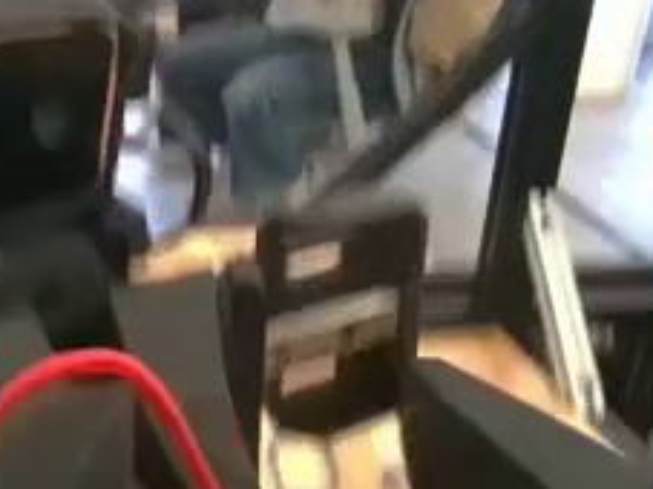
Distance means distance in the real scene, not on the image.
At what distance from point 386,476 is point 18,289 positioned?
0.399 metres

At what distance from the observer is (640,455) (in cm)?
59.7

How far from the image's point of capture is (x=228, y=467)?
141 mm

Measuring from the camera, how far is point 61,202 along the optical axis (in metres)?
0.183

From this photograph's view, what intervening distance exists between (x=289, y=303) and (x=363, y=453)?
37.3cm

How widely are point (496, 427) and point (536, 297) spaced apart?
0.615 metres

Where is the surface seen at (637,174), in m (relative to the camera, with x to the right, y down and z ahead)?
(1.127, -0.262, 3.633)

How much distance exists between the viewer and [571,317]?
656 millimetres

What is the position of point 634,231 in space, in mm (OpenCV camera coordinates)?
(953, -42, 3102)

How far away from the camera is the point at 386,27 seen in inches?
91.47

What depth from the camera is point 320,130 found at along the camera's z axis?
238.8cm

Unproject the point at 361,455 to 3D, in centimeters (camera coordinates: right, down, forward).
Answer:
(1.8, 12.4, 55.6)

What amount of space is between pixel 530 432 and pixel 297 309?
121 millimetres

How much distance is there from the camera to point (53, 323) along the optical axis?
17.3 cm

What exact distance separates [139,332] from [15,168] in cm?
4.1

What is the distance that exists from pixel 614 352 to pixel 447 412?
2.285 ft

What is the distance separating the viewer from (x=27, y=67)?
15.8 cm

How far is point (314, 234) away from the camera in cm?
20.1
